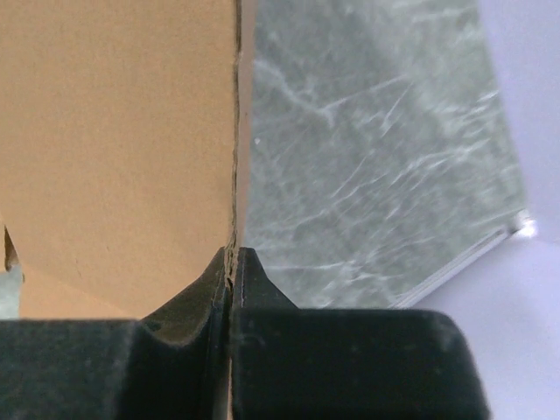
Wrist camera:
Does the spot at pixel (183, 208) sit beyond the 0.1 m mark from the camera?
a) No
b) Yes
b
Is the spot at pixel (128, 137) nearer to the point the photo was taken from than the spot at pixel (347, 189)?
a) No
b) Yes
b
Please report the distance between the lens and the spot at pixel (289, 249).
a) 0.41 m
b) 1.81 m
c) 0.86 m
a
